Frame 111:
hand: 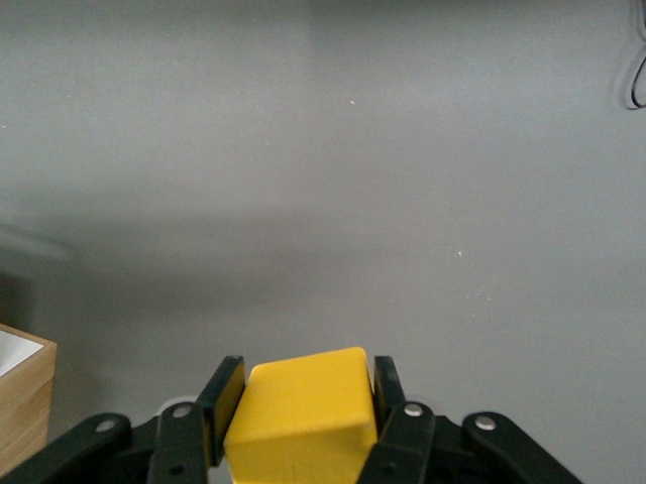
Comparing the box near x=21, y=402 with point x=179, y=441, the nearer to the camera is point x=179, y=441.
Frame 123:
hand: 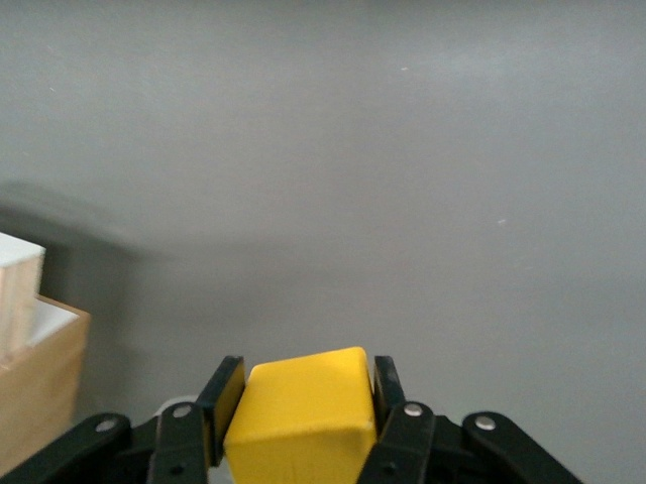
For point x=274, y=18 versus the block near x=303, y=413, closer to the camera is the block near x=303, y=413.
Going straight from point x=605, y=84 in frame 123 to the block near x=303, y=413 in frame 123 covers 592 mm.
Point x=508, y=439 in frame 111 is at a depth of 99 mm.
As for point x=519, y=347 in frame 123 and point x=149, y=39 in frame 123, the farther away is point x=519, y=347 in frame 123.
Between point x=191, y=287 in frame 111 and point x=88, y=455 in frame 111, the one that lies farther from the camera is point x=191, y=287 in frame 111.
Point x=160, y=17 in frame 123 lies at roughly 532 mm from the camera.
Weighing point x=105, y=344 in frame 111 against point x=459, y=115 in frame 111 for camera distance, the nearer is point x=459, y=115 in frame 111.
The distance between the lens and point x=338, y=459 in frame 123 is 127 mm.
